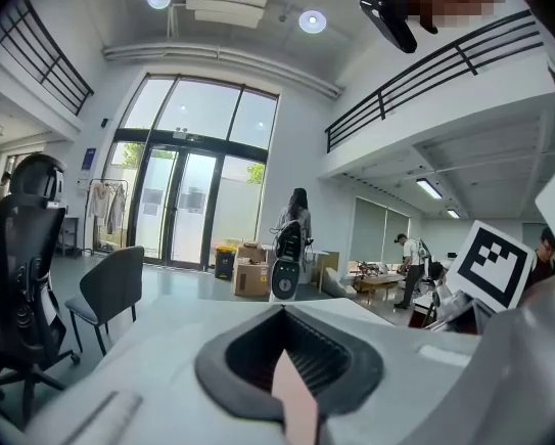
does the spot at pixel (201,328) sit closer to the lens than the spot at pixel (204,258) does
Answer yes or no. Yes.
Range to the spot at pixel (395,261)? I'd estimate 4.27 m.
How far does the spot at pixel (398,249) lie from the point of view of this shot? 4.31 m, roughly.
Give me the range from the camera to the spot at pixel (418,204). I'd estimate 4.06 m.
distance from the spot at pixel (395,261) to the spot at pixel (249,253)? Close to 4.74 m.
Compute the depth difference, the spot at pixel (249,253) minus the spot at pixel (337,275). I'd say -0.56 m.
